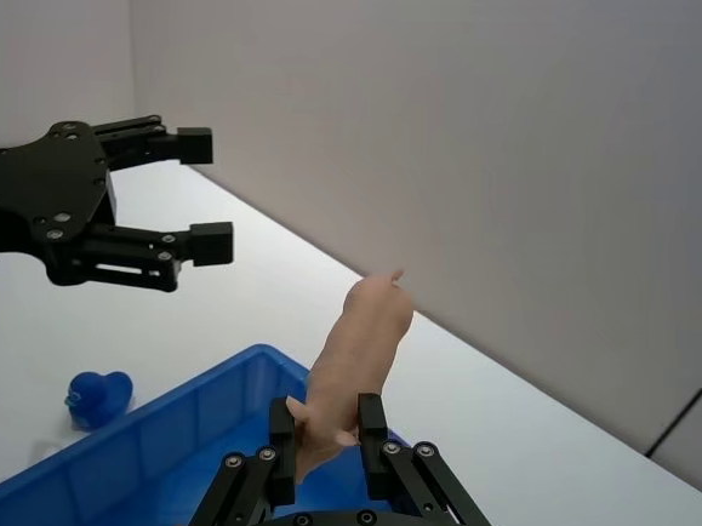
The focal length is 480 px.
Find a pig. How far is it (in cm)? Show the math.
Pixel: (353, 364)
Edge pixels: (317, 361), (381, 391)
Size in the image = sqrt((381 - 317)**2 + (391 - 361)**2) = 71 px
Physical size ~ 2.7 cm
Depth = focal length * physical size / size in the image = 480 * 2.7 / 71 = 18.3 cm
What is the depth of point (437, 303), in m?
0.567
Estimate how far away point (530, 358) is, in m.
0.504
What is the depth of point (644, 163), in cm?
38.0
